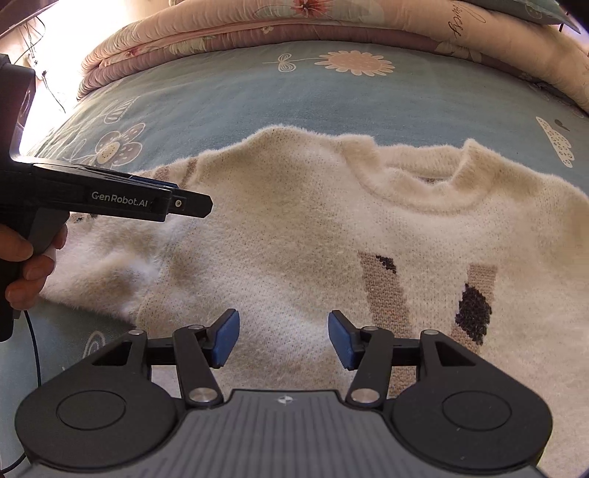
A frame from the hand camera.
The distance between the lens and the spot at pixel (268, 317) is 7 inches.
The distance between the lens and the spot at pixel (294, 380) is 6 inches.
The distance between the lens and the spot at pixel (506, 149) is 10 inches.
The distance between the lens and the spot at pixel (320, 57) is 17 inches.
